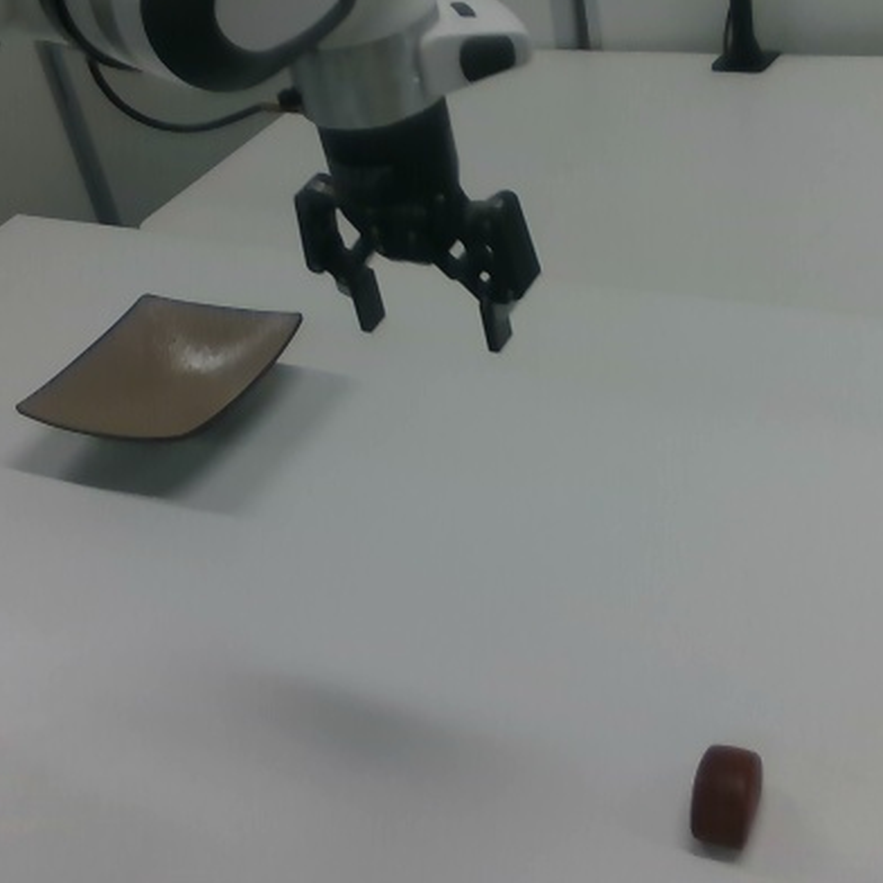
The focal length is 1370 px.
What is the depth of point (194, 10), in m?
0.616
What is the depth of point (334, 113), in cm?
72.9
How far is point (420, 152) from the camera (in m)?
0.752
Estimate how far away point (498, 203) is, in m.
0.774
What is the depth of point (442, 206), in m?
0.780
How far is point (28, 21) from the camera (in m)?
0.691
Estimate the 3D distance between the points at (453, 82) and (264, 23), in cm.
13.6
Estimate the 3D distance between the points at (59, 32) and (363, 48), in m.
0.155
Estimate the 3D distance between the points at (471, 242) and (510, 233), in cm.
3.5
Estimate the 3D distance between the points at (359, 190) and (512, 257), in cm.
9.6
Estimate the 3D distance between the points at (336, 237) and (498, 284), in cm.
12.1
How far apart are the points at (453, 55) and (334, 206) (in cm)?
14.2
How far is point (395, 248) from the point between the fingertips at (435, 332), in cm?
7.1
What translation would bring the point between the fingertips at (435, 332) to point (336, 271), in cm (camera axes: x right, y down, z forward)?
-6.2, -3.8, -1.1
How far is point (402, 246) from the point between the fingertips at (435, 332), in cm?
7.3
